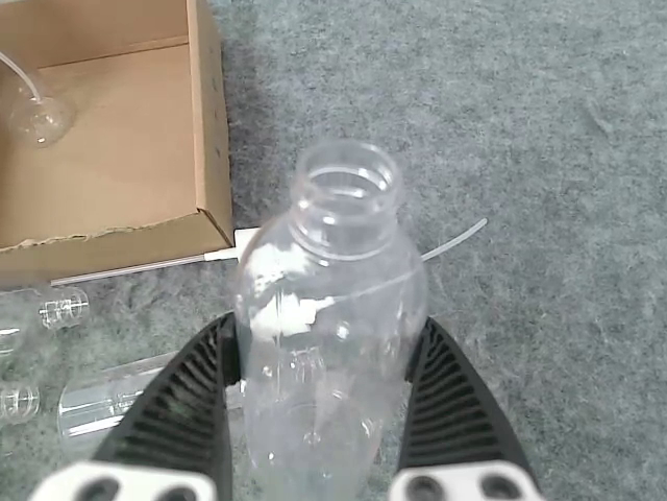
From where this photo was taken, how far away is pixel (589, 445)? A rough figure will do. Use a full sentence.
The z-distance from the camera to pixel (589, 445) is 21 cm.
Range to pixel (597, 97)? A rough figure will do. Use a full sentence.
From the viewpoint of this photo, pixel (597, 97) is 29 cm away.
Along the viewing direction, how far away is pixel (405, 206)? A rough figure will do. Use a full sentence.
Measured from the camera, pixel (405, 206) is 26 cm away.
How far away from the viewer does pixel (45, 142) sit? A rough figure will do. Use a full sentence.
Seen from the camera, pixel (45, 142) lies at a depth of 29 cm.
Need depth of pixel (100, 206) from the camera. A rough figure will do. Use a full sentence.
Pixel (100, 206) is at a depth of 27 cm.
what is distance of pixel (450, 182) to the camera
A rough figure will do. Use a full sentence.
Pixel (450, 182) lies at roughly 27 cm from the camera.
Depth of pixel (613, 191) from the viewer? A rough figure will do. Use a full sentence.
The depth at pixel (613, 191) is 26 cm.
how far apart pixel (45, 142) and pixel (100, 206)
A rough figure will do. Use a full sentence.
Going straight from pixel (45, 142) to pixel (100, 206) covers 6 cm.
